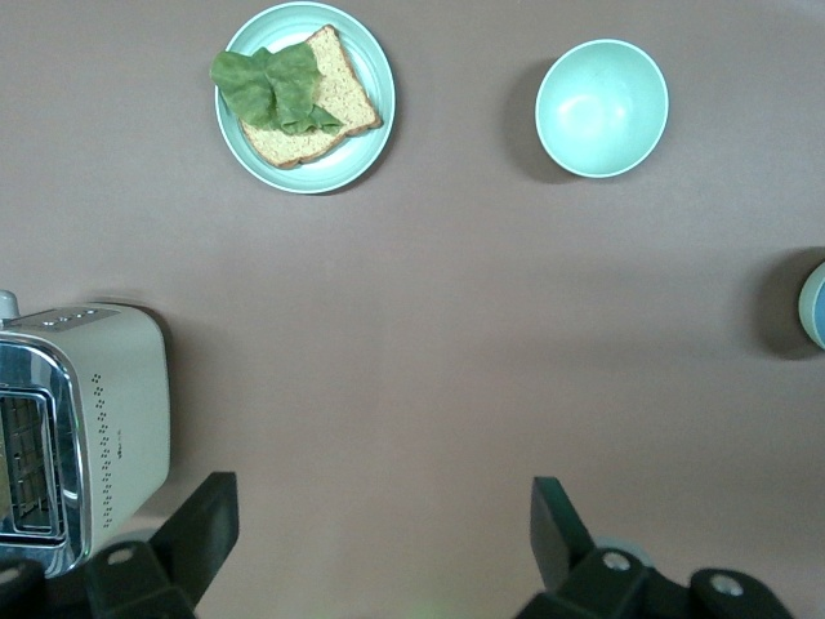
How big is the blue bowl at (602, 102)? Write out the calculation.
Actual span ≈ 13.6 cm
Edge pixels: (556, 62), (648, 154)
Apparent span = √((648 - 556)² + (154 - 62)²) = 130 px
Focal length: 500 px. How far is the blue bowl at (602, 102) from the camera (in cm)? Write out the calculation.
Distance from the camera = focal length · actual span / apparent span = 500 · 13.6 / 130 = 52.3 cm
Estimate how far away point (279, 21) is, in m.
0.55
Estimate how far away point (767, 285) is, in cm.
58.8
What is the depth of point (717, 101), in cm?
55.3
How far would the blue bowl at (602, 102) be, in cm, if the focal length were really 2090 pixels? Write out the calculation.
Distance from the camera = focal length · actual span / apparent span = 2090 · 13.6 / 130 = 218.6 cm
